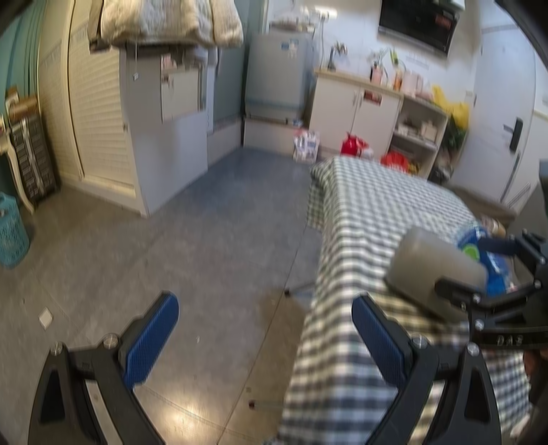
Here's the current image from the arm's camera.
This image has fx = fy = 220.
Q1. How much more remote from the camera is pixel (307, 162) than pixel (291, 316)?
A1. Around 1.09 m.

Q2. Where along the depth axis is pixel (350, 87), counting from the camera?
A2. Around 1.46 m.

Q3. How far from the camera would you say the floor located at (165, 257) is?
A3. Around 0.83 m.

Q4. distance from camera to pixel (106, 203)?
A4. Around 1.07 m.

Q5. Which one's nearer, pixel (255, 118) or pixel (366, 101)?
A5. Pixel (366, 101).

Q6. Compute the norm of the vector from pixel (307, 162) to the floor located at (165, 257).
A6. Around 1.37 m.

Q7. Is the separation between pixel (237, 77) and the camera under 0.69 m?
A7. No.

